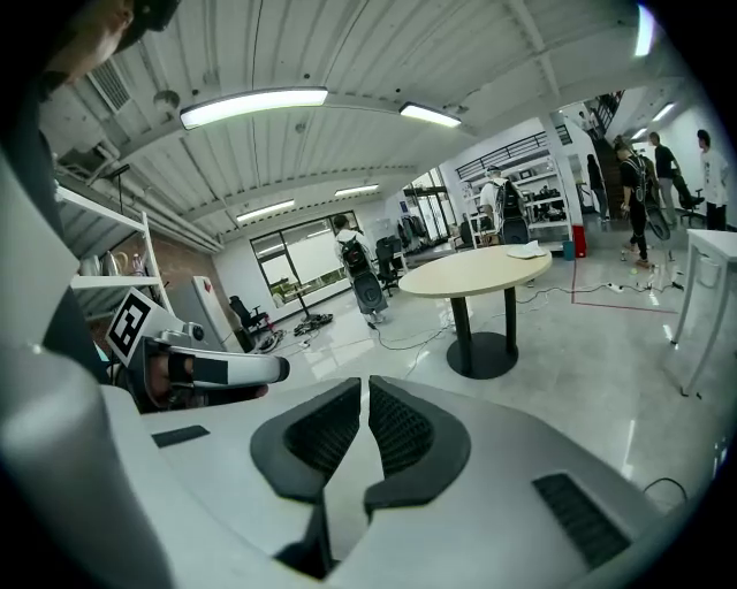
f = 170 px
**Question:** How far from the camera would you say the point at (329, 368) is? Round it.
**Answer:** about 179 cm

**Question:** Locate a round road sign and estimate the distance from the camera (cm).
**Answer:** not in this picture

